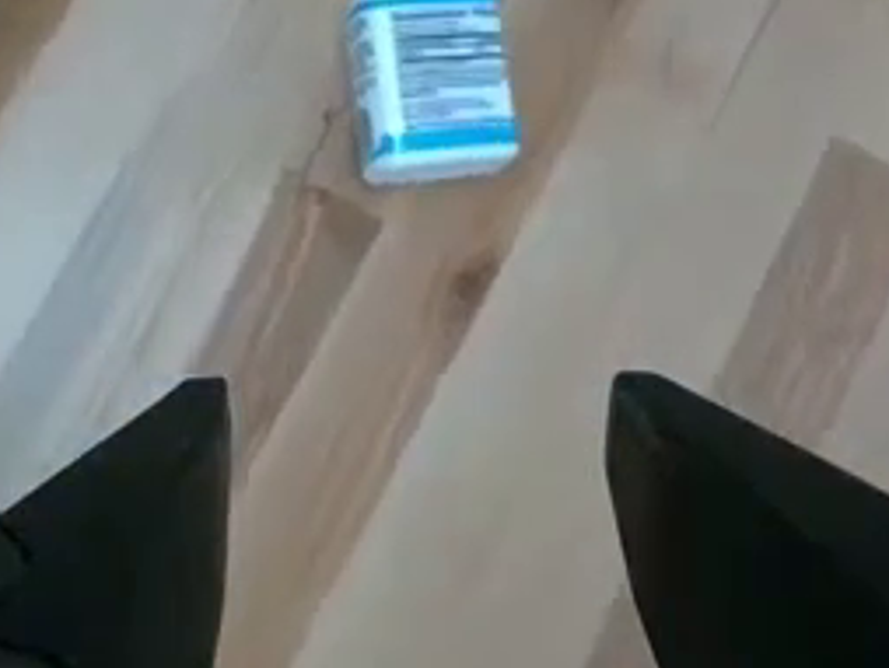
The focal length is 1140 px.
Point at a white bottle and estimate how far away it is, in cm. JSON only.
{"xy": [432, 92], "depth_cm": 36.6}
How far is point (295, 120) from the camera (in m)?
0.40
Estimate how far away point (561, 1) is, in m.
0.42
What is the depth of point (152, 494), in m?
0.08
